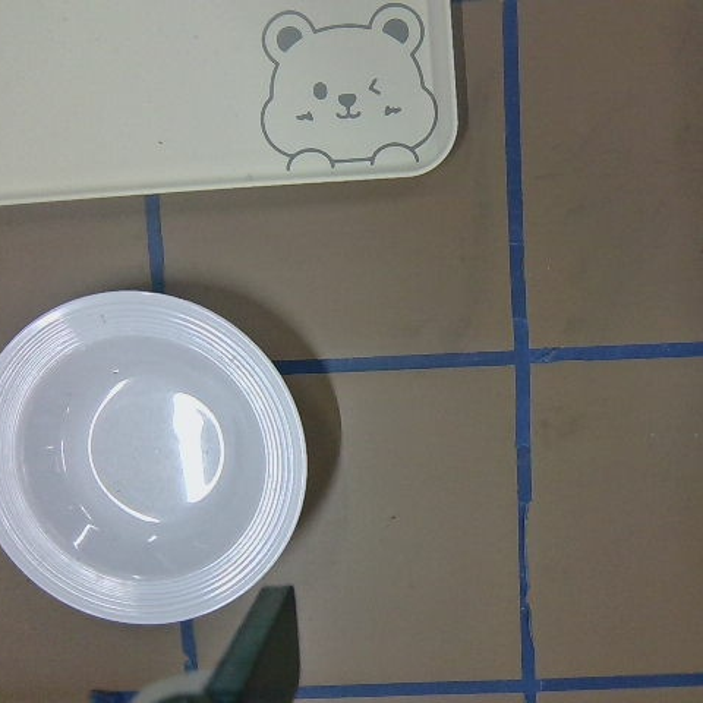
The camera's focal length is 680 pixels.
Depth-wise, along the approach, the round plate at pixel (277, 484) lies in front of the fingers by 29 cm.
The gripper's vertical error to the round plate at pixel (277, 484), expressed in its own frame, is 6 cm down.
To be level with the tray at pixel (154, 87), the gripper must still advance 31 cm.
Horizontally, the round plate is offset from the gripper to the left.
